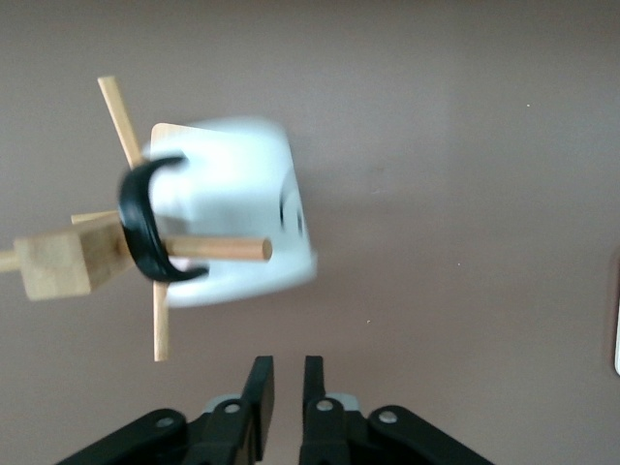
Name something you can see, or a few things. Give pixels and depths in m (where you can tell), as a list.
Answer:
- rack (58, 263): 0.152 m
- cup (228, 223)

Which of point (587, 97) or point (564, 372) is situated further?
point (564, 372)

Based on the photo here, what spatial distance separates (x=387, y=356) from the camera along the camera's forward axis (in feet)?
1.737

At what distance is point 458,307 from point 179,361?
39.3 centimetres

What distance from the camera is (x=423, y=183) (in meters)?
0.489

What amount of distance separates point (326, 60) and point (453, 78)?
161 millimetres

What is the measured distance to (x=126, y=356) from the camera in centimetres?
50.6

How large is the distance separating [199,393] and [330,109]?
1.385 ft

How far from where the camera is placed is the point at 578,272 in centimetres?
52.6

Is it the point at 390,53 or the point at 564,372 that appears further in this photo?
the point at 564,372

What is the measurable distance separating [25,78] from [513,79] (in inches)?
23.40

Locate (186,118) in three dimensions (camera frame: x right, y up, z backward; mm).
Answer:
(-155, 144, -457)

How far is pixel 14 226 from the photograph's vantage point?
46.6 cm

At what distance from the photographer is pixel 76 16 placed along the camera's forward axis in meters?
0.430

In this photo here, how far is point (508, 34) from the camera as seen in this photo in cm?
46.4

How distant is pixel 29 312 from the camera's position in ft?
1.598

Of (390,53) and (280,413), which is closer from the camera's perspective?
(390,53)

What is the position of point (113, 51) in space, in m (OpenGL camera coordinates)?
(-0.235, 0.218, -0.439)
